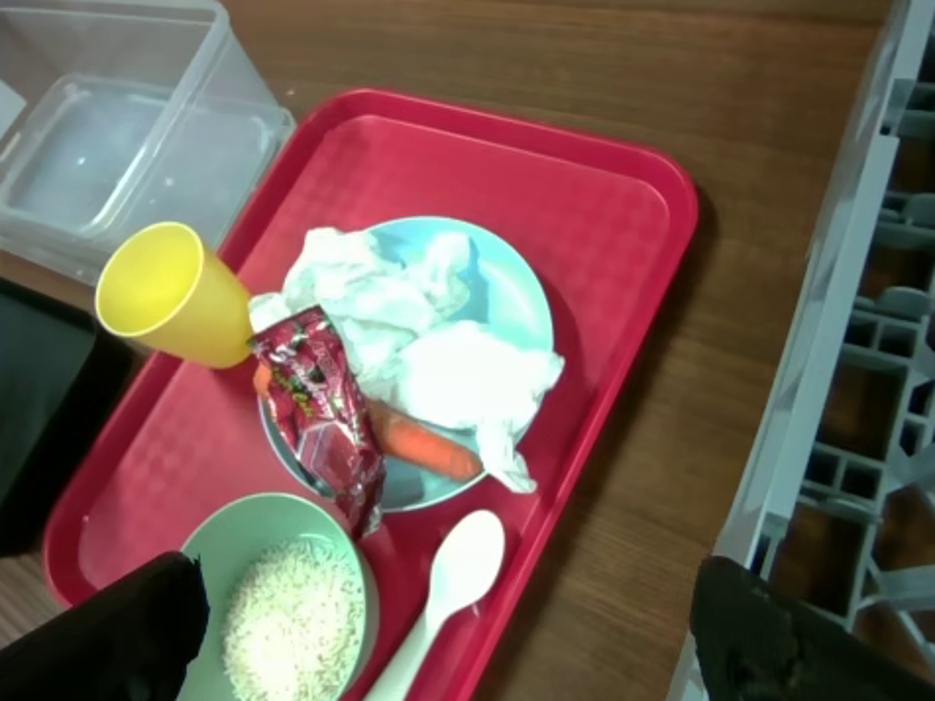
farther from the fingertips — the cup seen at (164, 262) or the plate seen at (509, 305)?
The cup.
Out of the red shiny wrapper seen at (317, 401) and the red tray seen at (588, 199), which is farther from where the gripper's fingertips are?
The red tray.
